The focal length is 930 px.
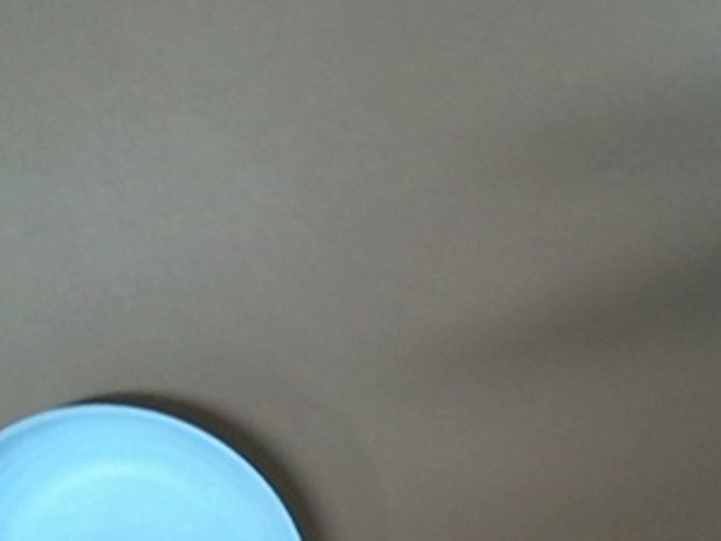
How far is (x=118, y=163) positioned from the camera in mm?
466

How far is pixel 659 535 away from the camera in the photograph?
47.0 cm

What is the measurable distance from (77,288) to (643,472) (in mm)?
303

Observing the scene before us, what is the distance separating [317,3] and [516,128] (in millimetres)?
110

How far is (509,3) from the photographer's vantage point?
449 mm

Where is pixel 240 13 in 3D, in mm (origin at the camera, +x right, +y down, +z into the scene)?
(-55, -119, 456)

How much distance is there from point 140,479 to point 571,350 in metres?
0.230

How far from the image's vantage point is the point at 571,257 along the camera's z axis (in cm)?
45.9

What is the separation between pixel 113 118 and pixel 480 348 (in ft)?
0.688

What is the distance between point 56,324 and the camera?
0.476 metres

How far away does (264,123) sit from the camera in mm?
461

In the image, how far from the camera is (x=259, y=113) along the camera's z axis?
1.510ft

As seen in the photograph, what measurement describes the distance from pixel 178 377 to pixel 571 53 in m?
0.250

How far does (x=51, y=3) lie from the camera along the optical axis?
461 mm

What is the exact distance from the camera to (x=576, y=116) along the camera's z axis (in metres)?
0.453

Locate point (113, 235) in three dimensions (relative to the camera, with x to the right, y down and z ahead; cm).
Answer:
(-12.0, -1.6, 47.0)

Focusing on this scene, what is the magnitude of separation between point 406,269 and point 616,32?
151 mm

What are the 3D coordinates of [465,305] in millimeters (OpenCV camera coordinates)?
(53, 18, 464)
